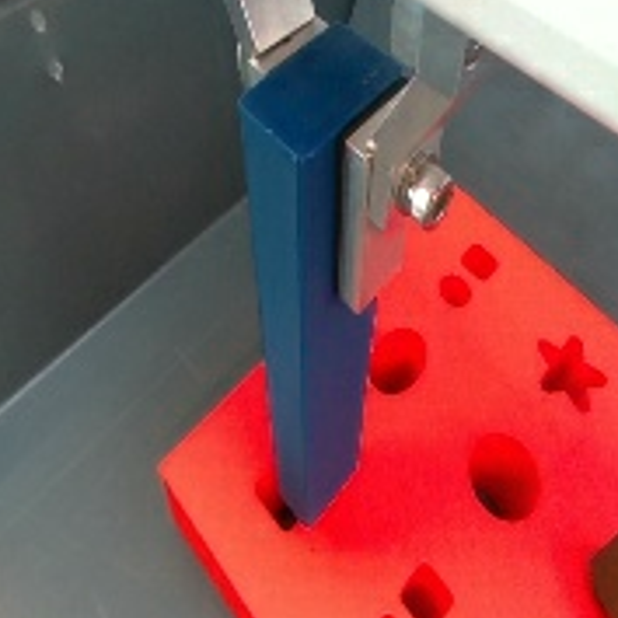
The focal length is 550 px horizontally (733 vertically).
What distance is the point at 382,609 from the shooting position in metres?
0.231

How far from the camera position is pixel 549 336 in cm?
30.5

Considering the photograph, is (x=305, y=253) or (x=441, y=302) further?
(x=441, y=302)

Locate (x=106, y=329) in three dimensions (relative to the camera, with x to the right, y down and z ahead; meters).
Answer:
(-0.131, 0.010, 0.351)

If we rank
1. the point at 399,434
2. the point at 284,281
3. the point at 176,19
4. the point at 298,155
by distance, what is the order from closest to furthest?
the point at 298,155 < the point at 284,281 < the point at 399,434 < the point at 176,19

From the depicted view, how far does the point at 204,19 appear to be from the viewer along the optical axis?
341mm

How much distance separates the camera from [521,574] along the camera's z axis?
241mm

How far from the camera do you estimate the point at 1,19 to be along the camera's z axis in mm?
266

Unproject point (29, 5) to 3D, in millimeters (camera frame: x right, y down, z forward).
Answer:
(-139, -113, 273)

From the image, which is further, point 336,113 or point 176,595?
point 176,595

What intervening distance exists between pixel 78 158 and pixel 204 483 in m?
0.161

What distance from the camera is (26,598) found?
0.890ft

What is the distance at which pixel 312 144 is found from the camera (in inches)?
4.36

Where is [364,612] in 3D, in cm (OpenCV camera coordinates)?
(2.4, 9.8, 23.0)

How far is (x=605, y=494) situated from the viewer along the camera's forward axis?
0.858ft

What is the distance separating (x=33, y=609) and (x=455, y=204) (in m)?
0.298

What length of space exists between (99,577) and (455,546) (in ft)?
0.595

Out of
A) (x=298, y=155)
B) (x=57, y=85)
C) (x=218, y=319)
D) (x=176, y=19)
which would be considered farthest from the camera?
(x=218, y=319)

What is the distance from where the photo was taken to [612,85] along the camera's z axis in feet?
0.217

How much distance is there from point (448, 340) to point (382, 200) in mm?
196

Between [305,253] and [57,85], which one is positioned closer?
[305,253]

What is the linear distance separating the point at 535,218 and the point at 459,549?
0.191 metres

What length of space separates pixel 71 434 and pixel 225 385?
3.63 inches
